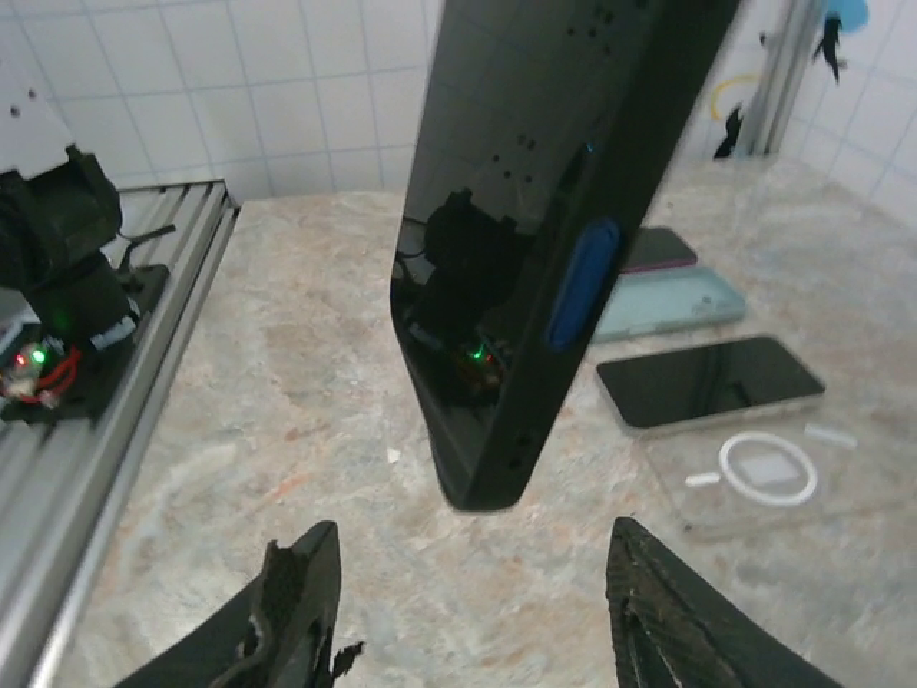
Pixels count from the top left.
1. What is the real-world size of the blue side button at its longest? Reply in plain English.
Roughly 1.7 centimeters.
2. which of the blue side button and the phone at (674, 387) does the camera see from farther away
Reply in plain English.
The phone lies farther out.
